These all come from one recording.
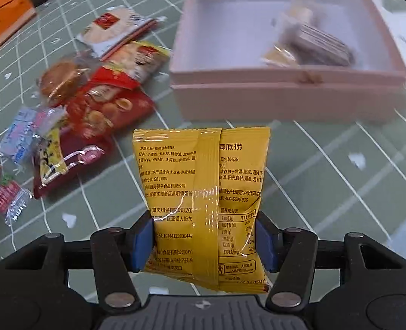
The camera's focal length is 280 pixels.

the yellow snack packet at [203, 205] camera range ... 5.1 in
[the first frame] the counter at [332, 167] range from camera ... 8.8 in
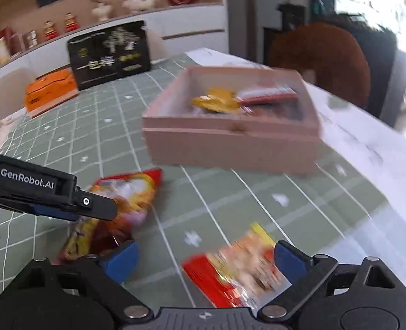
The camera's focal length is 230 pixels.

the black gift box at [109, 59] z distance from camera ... 23.2 in
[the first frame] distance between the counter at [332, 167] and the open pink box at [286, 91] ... 3.0 in
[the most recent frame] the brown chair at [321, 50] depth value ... 32.7 in
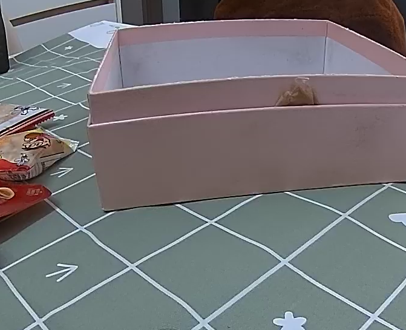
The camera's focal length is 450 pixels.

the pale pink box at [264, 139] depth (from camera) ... 9.3 in
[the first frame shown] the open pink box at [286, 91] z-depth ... 8.2 in
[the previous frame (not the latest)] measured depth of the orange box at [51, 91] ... 20.2 in
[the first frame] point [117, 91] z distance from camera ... 10.9 in
